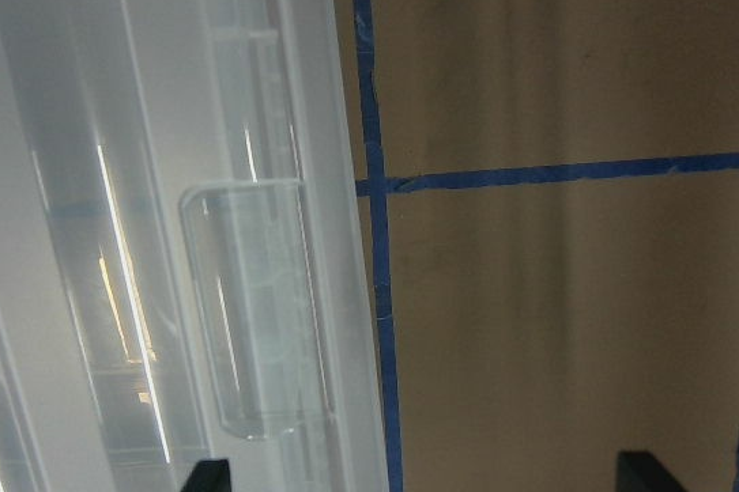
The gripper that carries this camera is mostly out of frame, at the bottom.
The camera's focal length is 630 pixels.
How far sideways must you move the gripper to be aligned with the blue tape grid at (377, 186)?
1.0 centimetres to the left.
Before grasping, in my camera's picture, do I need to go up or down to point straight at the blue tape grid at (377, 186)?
Up.
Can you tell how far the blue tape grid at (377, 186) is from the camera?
37.3 centimetres.
